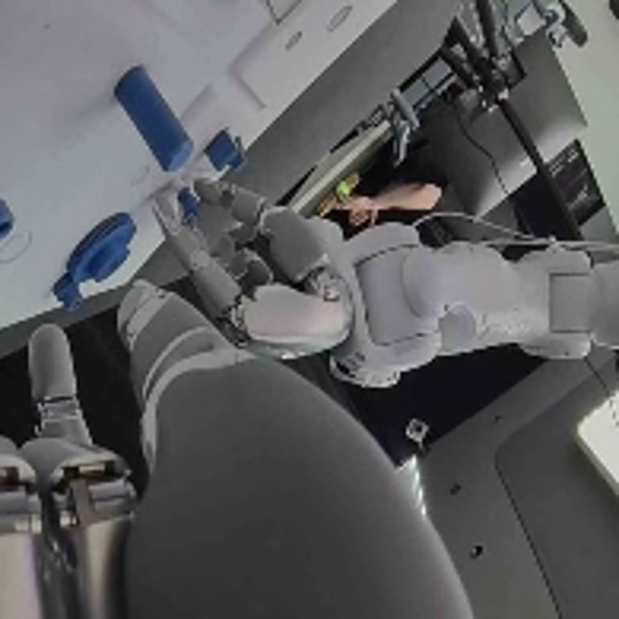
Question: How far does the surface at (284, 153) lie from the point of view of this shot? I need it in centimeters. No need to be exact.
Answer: About 59 cm from the camera.

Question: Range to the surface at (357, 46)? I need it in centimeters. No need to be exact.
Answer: It's about 44 cm away.

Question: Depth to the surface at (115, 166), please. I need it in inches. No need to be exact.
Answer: 9 in from the camera.

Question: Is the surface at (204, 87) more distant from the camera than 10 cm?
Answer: yes

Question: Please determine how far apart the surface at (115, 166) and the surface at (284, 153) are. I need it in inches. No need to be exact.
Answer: About 15 in, straight-line.

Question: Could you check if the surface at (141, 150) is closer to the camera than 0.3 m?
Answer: yes

